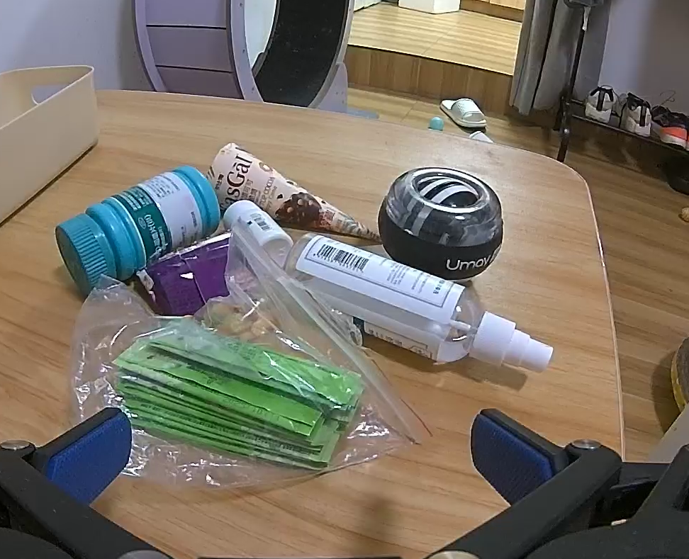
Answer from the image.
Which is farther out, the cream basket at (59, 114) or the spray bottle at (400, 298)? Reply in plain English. Of the cream basket at (59, 114) and the spray bottle at (400, 298), the one sitting further away is the cream basket.
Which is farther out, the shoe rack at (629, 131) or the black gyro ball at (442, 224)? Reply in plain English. Of the shoe rack at (629, 131) and the black gyro ball at (442, 224), the one sitting further away is the shoe rack.
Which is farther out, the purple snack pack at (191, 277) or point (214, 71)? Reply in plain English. Of the purple snack pack at (191, 277) and point (214, 71), the one sitting further away is point (214, 71).
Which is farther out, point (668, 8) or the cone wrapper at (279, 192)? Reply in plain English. Of point (668, 8) and the cone wrapper at (279, 192), the one sitting further away is point (668, 8).
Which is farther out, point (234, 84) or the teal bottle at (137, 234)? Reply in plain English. Of point (234, 84) and the teal bottle at (137, 234), the one sitting further away is point (234, 84).
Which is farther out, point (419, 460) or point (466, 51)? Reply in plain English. Of point (419, 460) and point (466, 51), the one sitting further away is point (466, 51).
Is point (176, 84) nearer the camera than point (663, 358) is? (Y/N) N
